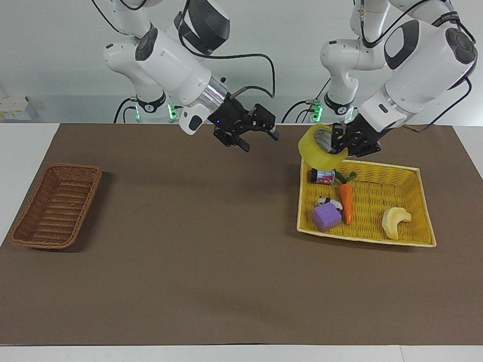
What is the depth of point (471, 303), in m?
0.848
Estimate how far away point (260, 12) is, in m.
1.508
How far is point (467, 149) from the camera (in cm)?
118.4
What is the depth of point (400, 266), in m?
0.903
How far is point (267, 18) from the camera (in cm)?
153.8
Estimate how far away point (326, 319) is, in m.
0.819
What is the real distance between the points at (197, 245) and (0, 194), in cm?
69.3
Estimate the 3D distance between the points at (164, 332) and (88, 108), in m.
1.629
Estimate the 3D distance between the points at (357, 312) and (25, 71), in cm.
202.3
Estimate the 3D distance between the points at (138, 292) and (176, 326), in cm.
14.4
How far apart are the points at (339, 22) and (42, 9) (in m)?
1.449
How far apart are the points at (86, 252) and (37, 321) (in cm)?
20.3
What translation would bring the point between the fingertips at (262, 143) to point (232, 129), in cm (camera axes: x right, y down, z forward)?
-7.3, -2.4, -5.4
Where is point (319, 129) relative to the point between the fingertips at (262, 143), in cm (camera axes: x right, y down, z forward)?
14.1, -3.5, 0.3
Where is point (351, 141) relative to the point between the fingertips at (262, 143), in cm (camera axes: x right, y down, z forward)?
19.9, 0.1, -5.4
